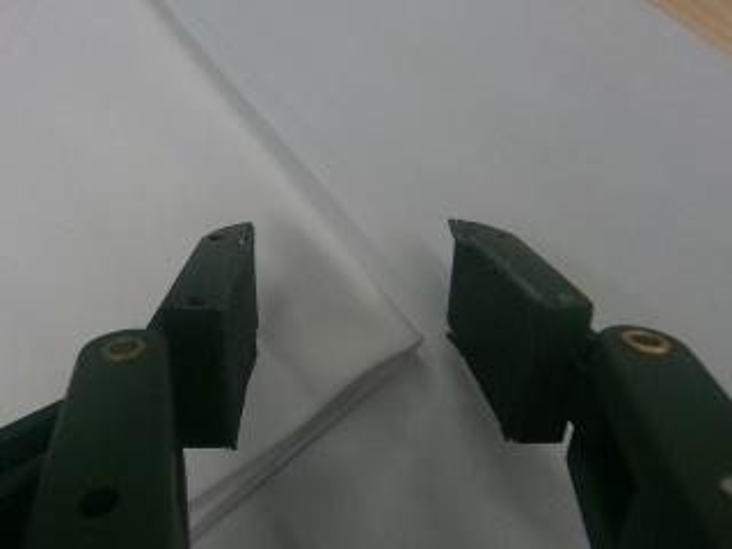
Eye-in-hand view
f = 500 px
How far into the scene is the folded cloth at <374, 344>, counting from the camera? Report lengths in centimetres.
~11.0 centimetres
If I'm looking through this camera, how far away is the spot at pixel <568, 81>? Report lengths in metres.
~0.137 metres
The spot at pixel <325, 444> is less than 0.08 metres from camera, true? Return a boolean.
false
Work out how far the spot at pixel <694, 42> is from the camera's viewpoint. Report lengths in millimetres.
~141 millimetres
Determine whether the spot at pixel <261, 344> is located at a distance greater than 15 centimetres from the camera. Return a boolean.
false
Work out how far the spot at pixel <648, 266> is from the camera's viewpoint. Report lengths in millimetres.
~122 millimetres
